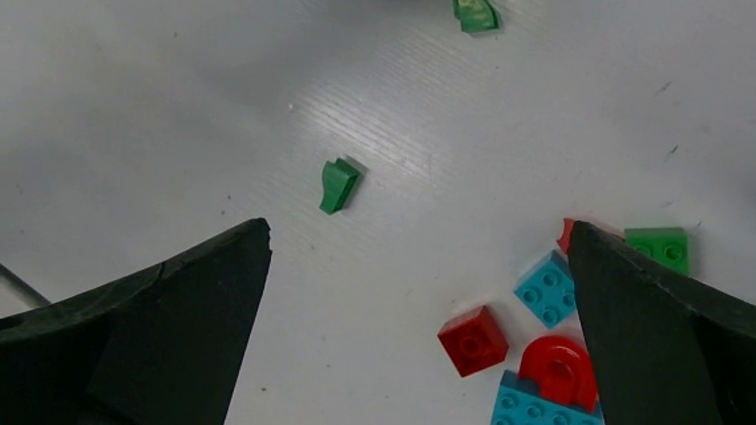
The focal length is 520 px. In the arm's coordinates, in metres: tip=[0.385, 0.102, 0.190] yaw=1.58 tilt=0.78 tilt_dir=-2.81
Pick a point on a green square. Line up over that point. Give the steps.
Green square: pixel (662, 243)
Going straight down, the gripper lands at: (518, 157)
Offset right in the picture ≈ 0.082 m
Offset up in the picture ≈ -0.042 m
Picture right, in the arm's axes = (cos(yaw), sin(yaw)) = (cos(1.58), sin(1.58)) = (-0.009, 1.000)
Picture up, in the arm's axes = (-sin(yaw), cos(yaw)) = (-1.000, -0.009)
Move = offset right × picture right + offset up × picture up = 0.082 × (-0.009, 1.000) + (-0.042) × (-1.000, -0.009) = (0.041, 0.082) m
New position = tip + move = (0.385, 0.102) + (0.041, 0.082) = (0.426, 0.184) m
Distance to move = √(0.041² + 0.082²) = 0.092 m
Lined up already (within 0.02 m)? 0.092 ≥ 0.02, so no
